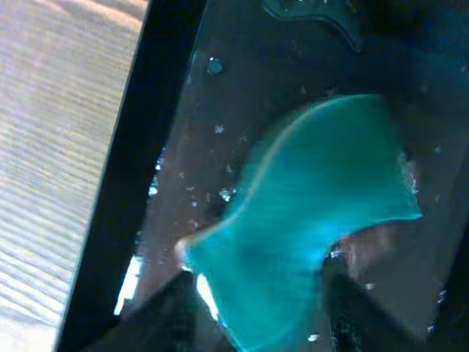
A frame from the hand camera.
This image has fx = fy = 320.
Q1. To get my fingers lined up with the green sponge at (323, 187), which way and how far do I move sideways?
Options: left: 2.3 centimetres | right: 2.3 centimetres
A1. right: 2.3 centimetres

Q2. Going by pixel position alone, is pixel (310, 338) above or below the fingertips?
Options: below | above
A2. below

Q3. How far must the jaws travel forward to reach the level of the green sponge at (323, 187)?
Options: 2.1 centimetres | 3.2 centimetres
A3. 3.2 centimetres

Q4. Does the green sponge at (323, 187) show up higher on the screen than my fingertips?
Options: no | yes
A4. yes

